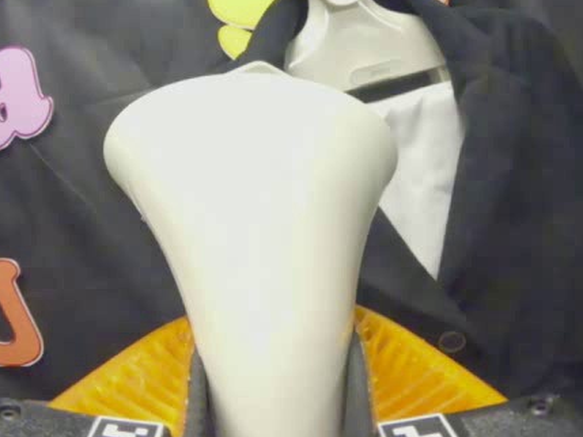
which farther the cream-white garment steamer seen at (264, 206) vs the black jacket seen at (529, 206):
the black jacket
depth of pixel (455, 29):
31 cm
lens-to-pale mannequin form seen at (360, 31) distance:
33 cm
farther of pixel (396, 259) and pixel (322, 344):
pixel (396, 259)
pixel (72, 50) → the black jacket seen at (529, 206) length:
80 cm
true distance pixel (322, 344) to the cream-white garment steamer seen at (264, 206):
5 cm
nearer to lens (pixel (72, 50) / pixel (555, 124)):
pixel (555, 124)
